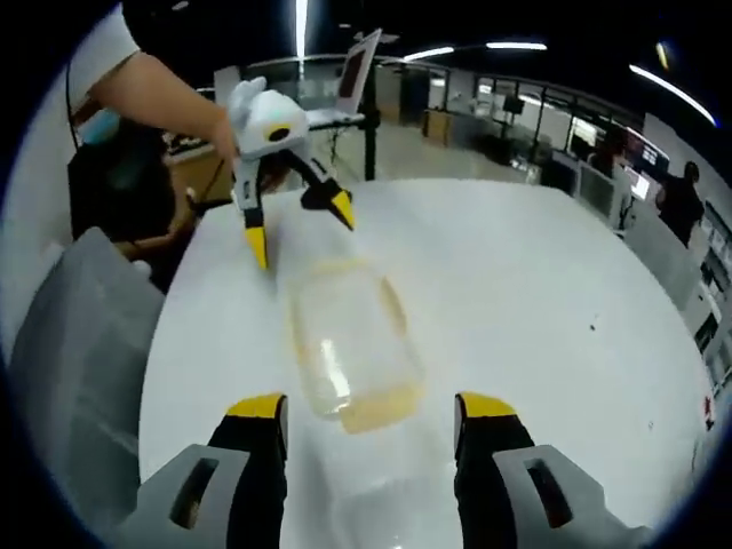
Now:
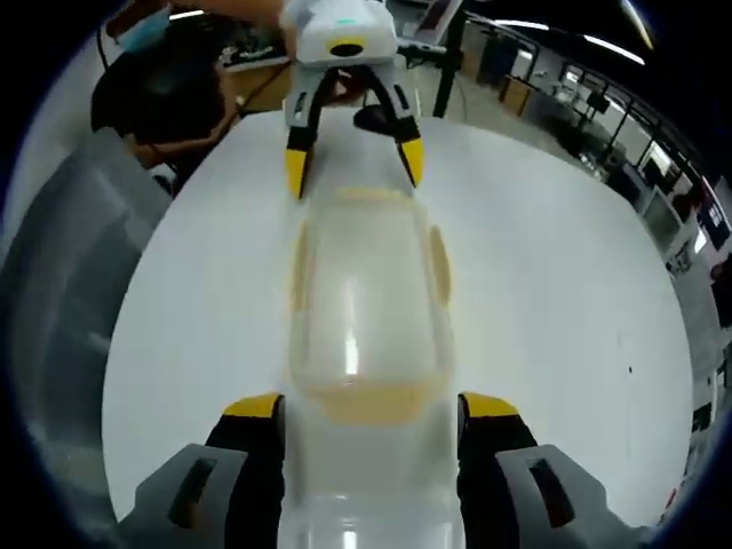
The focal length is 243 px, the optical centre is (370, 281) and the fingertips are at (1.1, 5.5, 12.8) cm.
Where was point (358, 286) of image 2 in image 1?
[339, 339]
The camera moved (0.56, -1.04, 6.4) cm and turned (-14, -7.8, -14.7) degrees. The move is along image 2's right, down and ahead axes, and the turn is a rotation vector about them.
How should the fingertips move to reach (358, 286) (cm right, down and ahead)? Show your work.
In image 1: (339, 339)
Lens distortion: too large to triangulate
Estimated depth ≈ 18.3 cm
Right of the camera = (x - centre x) · depth / focal length = (358 - 370) · 18.3 / 243 = -0.9 cm
Down from the camera = (y - centre y) · depth / focal length = (286 - 281) · 18.3 / 243 = 0.4 cm
Offset = (right, down, depth) - fingertips = (-0.9, 0.4, 18.3) - (1.1, 5.5, 12.8) = (-2.0, -5.1, 5.5) cm
Is that point where the fingertips would close? no
